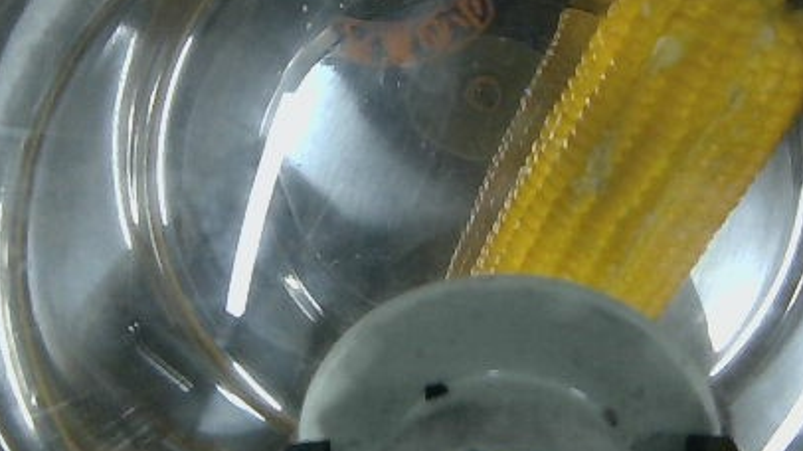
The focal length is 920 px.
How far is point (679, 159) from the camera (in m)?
0.216
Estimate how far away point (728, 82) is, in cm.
20.6
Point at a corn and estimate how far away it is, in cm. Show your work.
Pixel: (697, 72)
Edges: (558, 97), (744, 188)
Span in pixels = sqrt((744 - 558)^2 + (188 - 97)^2) = 207 px
Actual span ≈ 5.0 cm
Distance = focal length * actual span / span in pixels = 920 * 5.0 / 207 = 22.2 cm
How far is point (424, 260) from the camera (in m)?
0.293
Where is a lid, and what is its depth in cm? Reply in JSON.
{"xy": [230, 54], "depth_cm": 25.8}
